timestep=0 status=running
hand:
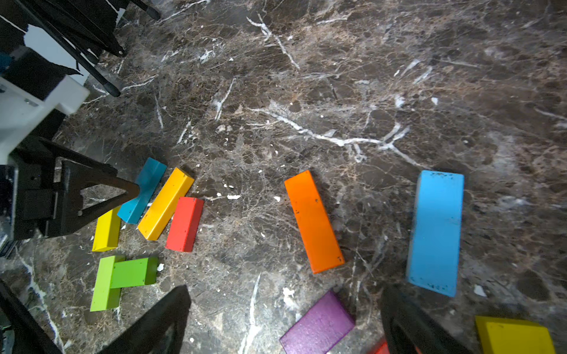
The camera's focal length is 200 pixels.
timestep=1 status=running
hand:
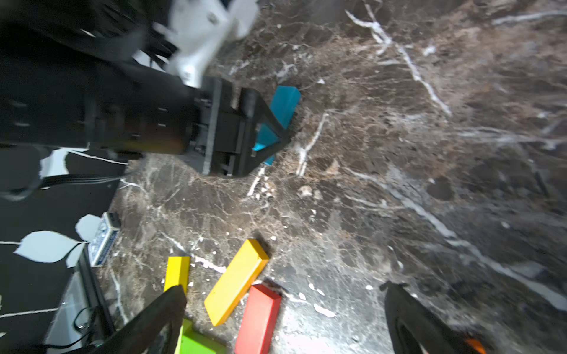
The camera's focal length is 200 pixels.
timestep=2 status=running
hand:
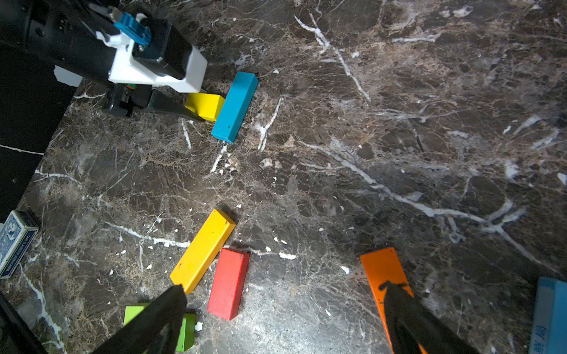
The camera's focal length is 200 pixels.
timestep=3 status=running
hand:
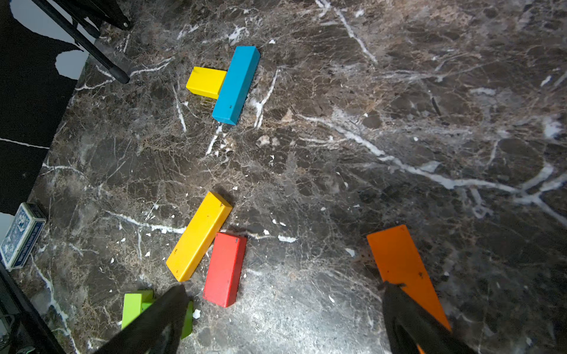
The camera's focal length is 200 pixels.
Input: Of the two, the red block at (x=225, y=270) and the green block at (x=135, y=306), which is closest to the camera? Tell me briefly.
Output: The red block is closer.
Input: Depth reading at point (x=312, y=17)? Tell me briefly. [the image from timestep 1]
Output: Around 26.3cm.
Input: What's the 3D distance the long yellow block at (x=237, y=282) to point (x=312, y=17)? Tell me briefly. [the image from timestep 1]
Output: 32.0cm
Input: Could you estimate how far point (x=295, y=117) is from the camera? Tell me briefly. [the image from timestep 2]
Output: It's roughly 24.4cm from the lens.
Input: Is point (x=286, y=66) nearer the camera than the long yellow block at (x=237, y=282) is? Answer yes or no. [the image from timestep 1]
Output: no
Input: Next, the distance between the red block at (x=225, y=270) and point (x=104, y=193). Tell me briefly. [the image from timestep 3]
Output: Roughly 26.1cm in a straight line.
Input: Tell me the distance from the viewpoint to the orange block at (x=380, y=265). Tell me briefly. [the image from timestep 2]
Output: It's roughly 16.9cm from the lens.
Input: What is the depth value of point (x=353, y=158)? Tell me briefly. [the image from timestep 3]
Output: 18.3cm.
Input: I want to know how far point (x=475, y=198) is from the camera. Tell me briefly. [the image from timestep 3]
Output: I'd estimate 14.6cm.
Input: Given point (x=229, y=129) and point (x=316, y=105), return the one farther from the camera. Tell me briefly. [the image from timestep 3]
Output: Point (x=229, y=129) sits farther back.
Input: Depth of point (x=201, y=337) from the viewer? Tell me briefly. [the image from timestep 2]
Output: 21.7cm.
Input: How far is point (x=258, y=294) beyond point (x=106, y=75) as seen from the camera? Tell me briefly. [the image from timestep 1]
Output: Depth difference is 8.4cm.
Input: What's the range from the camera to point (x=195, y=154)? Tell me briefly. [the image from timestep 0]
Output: 28.9cm.
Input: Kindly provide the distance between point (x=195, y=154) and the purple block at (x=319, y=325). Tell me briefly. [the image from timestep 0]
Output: Estimated: 24.8cm.
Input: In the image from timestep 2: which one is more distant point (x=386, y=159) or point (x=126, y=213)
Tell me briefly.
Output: Farther: point (x=126, y=213)
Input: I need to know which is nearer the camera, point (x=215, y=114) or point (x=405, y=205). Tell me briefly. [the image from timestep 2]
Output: Point (x=405, y=205) is in front.
